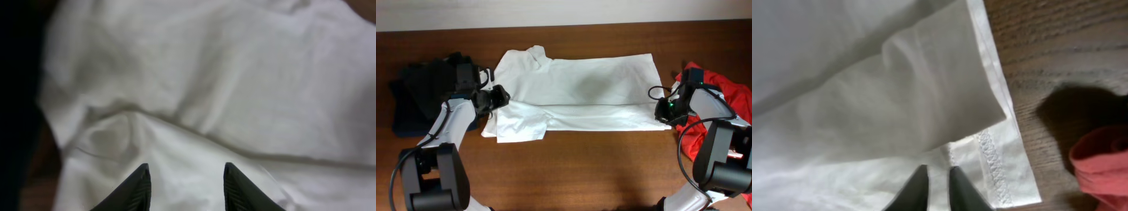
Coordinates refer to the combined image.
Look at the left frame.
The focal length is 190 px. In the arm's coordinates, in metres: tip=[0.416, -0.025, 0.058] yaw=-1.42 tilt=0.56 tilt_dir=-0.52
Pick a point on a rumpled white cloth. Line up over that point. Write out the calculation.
Rumpled white cloth: pixel (235, 76)
Going straight down, the gripper lands at: (156, 143)
Offset right in the image ≈ 0.079 m
Offset up in the image ≈ 0.061 m
Image right, in the arm's axes = (cos(yaw), sin(yaw)) = (cos(-1.42), sin(-1.42)) = (0.150, -0.989)
Image up, in the arm's axes = (-sin(yaw), cos(yaw)) = (0.989, 0.150)
Move = offset right × image right + offset up × image up = 0.079 × (0.150, -0.989) + 0.061 × (0.989, 0.150) = (0.072, -0.069) m
New position = tip + move = (0.416, -0.025) + (0.072, -0.069) = (0.488, -0.094) m
Distance to move = √(0.072² + (-0.069)²) = 0.100 m
Lined up to begin with (within 0.02 m)? 0.100 ≥ 0.02, so no
